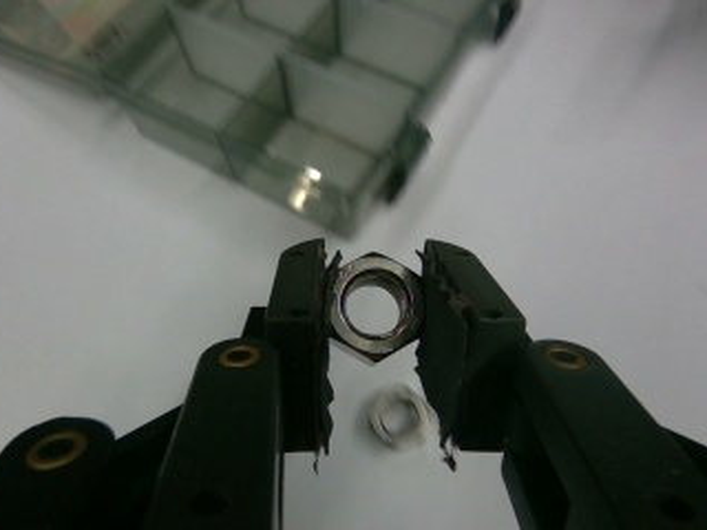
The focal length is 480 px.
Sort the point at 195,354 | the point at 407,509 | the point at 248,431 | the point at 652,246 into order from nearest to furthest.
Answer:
the point at 248,431
the point at 407,509
the point at 195,354
the point at 652,246

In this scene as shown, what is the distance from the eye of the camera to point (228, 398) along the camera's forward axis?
6.2cm

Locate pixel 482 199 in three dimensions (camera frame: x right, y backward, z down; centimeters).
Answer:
(6.0, -22.7, -3.0)

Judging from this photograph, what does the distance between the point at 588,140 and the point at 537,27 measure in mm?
78

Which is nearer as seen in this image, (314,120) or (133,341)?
(133,341)

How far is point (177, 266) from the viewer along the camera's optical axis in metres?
0.212

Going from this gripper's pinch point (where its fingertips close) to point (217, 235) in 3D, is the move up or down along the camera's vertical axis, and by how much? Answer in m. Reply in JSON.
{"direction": "up", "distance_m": 0.021}

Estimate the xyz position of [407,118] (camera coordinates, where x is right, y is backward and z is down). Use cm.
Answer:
(2.1, -19.4, -5.9)

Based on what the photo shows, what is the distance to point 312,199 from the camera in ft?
0.672

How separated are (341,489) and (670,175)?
20.7 cm

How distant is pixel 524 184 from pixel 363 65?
0.106 m

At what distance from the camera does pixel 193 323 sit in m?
0.202

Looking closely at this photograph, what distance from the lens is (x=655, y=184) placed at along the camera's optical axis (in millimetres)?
231

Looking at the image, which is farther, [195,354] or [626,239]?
[626,239]

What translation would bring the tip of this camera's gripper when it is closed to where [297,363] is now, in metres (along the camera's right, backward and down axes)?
(-0.013, 0.038, 0.008)

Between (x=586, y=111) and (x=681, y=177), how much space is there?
0.177 ft

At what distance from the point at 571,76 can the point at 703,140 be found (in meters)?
0.070

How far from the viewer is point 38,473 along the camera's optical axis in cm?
5.4

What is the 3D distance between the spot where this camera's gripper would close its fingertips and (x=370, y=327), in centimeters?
9.1

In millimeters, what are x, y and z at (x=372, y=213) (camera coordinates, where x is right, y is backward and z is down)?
(8, -223, -24)

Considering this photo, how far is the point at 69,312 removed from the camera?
0.203m

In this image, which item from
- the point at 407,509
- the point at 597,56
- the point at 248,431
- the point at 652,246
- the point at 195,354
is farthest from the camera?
the point at 597,56

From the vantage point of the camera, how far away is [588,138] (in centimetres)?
24.2

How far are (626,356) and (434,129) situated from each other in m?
0.134

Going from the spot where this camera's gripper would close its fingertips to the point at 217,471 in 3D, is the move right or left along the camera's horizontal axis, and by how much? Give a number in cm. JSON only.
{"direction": "left", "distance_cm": 1.8}

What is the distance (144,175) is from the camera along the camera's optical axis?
0.757 feet
